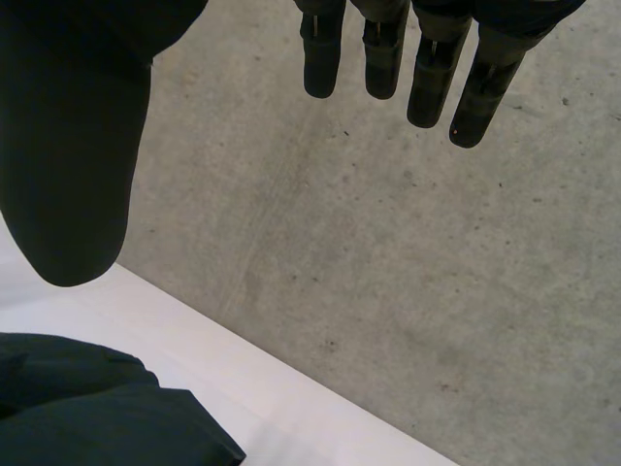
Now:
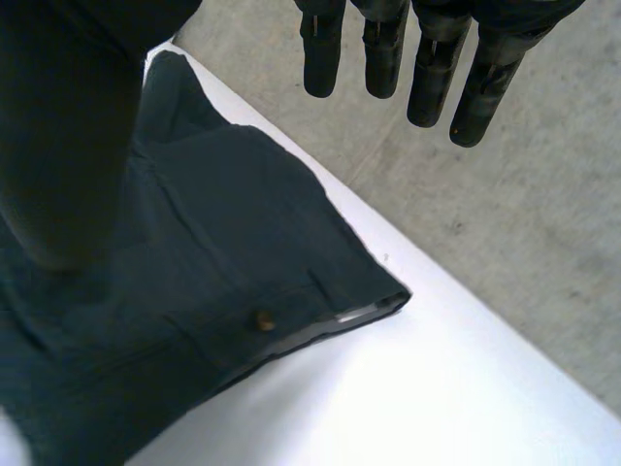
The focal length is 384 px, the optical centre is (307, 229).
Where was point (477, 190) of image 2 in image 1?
[339, 308]
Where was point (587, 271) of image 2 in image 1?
[448, 363]
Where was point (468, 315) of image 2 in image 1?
[358, 436]
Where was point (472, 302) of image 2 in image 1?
[361, 418]
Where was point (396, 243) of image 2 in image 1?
[276, 377]
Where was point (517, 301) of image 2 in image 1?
[401, 405]
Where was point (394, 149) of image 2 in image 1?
[256, 282]
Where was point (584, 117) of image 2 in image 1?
[406, 231]
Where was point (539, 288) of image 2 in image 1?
[416, 388]
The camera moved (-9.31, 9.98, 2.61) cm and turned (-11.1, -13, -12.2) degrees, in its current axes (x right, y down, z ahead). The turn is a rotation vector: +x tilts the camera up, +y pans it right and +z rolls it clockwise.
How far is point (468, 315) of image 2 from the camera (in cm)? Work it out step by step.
Same point in image 1: (358, 436)
Lens distortion: small
Corrected for the turn = (358, 436) rotated by (11.1, 13, 12.2) degrees = (406, 369)
Disparity in x = 406 - 468 = -62 px
Pixels from centre = 406 - 307 = 99 px
Depth = (focal length · move right - pixels from centre · move ahead) / disparity = (384 · (-9.31) - 99 · 2.61) / (-62) = (-3575.04 - 258.39) / (-62) = -3833.43 / (-62) = 61.8 cm
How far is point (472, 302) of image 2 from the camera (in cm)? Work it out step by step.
Same point in image 1: (361, 418)
Lens distortion: small
Corrected for the turn = (361, 418) rotated by (11.1, 13, 12.2) degrees = (413, 355)
Disparity in x = 413 - 472 = -59 px
Pixels from centre = 413 - 307 = 106 px
Depth = (focal length · move right - pixels from centre · move ahead) / disparity = (384 · (-9.31) - 106 · 2.61) / (-59) = (-3575.04 - 276.66) / (-59) = -3851.7 / (-59) = 65.3 cm
